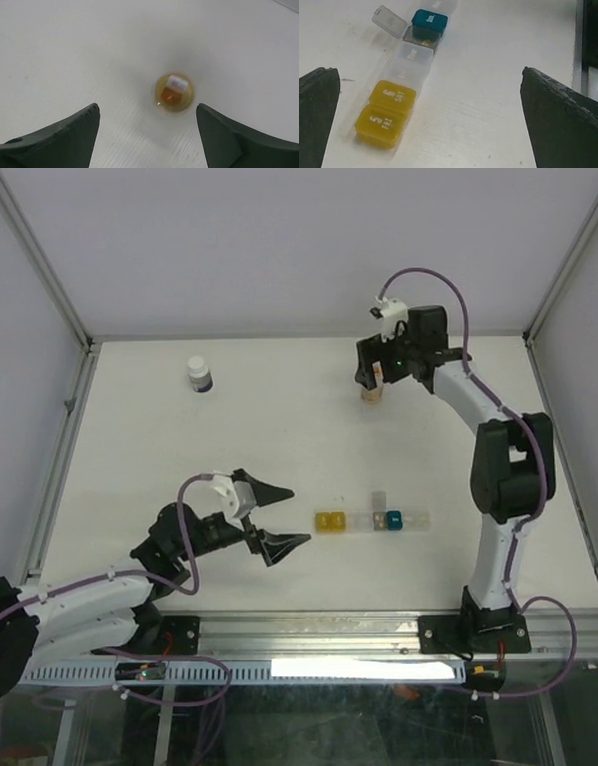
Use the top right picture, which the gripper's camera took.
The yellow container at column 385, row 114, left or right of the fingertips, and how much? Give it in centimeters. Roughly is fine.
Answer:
The left/right displacement of the yellow container at column 385, row 114 relative to the tool tip is 4 cm to the left.
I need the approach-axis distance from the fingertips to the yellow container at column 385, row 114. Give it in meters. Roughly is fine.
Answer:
Looking down the gripper's axis, the fingertips are behind the yellow container at column 385, row 114 by 0.06 m.
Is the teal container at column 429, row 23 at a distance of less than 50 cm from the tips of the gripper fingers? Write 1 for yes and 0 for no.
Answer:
1
